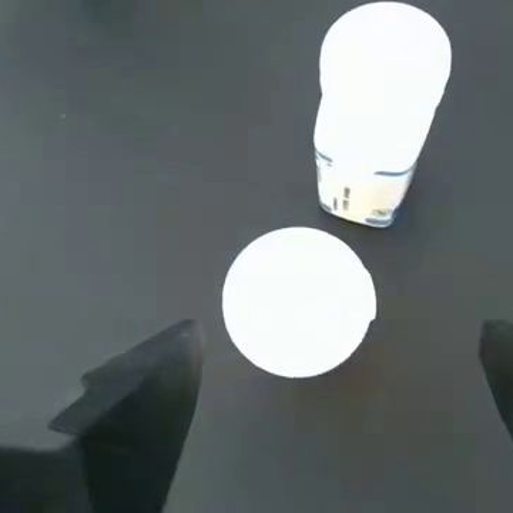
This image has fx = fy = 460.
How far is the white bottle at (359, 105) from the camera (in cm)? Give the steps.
Real size ~ 3.5 cm
Edges: (322, 93), (427, 128)
Size in the image = sqrt((427 - 322)**2 + (128 - 93)**2) = 111 px
Distance = focal length * real size / size in the image = 460 * 3.5 / 111 = 14.5 cm
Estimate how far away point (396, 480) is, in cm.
18.1
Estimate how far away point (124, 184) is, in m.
0.226
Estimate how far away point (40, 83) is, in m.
0.246
